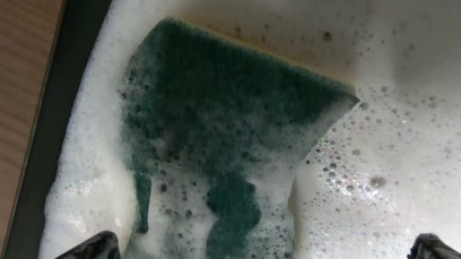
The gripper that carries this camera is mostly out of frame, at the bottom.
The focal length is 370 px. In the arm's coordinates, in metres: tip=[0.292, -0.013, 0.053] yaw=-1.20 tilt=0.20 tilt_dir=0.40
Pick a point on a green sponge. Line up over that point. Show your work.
Green sponge: at (217, 191)
Going straight down, the gripper lands at: (262, 197)
Gap right in the picture ≈ -0.015 m
Gap up in the picture ≈ 0.003 m
Picture right, in the arm's axes = (cos(yaw), sin(yaw)) = (cos(-1.20), sin(-1.20)) = (0.362, -0.932)
Picture up, in the arm's axes = (-sin(yaw), cos(yaw)) = (0.932, 0.362)
Move = gap right · picture right + gap up · picture up = -0.015 · (0.362, -0.932) + 0.003 · (0.932, 0.362) = (-0.003, 0.015) m
Goal = tip + move = (0.292, -0.013) + (-0.003, 0.015) = (0.289, 0.002) m
Distance to move = √((-0.003)² + 0.015²) = 0.015 m
Lined up before moving (within 0.02 m)? 0.015 < 0.02, so yes
